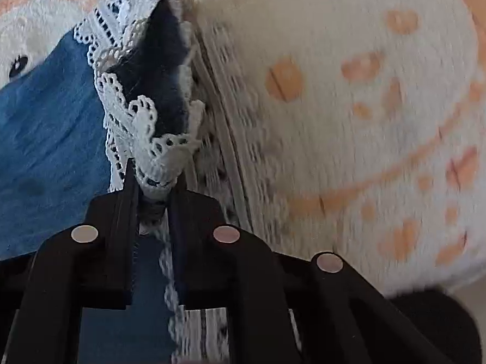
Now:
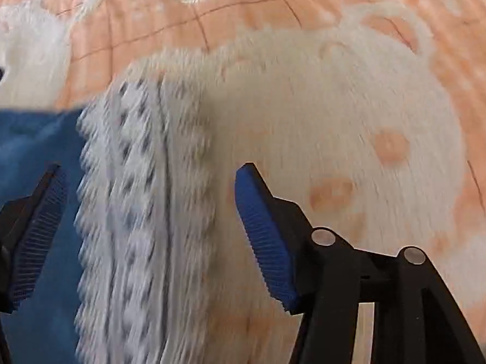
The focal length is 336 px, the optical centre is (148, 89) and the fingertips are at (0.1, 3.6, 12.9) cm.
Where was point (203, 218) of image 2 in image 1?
[251, 106]
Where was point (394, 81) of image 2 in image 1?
out of view
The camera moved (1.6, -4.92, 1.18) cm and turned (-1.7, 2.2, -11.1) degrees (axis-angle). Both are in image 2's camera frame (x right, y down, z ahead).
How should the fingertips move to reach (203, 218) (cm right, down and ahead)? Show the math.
In image 1: (251, 106)
Lens distortion: small
Without the rotation = (251, 106) rotated by (1.7, -2.2, 11.1) degrees = (233, 114)
Shift in y = 114 - 218 = -104 px
Pixels from centre = 114 - 89 = 25 px
Depth = (focal length * move down - pixels from centre * move ahead) / shift = (336 * (-4.92) - 25 * 1.18) / (-104) = (-1653.12 - 29.5) / (-104) = -1682.62 / (-104) = 16.2 cm
Right of the camera: about 2.8 cm
Down from the camera: about 6.6 cm
Offset = (right, down, depth) - fingertips = (2.8, 6.6, 16.2) - (0.1, 3.6, 12.9) = (2.7, 3.0, 3.3) cm
If I closed now, would that point be between the fingertips? no
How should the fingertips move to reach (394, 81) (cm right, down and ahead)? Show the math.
In image 1: out of view, so can't triangulate
Depth by eye: about 17.6 cm
Right of the camera: about 16.0 cm
Down from the camera: about -0.5 cm
Offset = (right, down, depth) - fingertips = (16.0, -0.5, 17.6) - (0.1, 3.6, 12.9) = (15.9, -4.1, 4.7) cm
If I closed now, would that point be between the fingertips? no
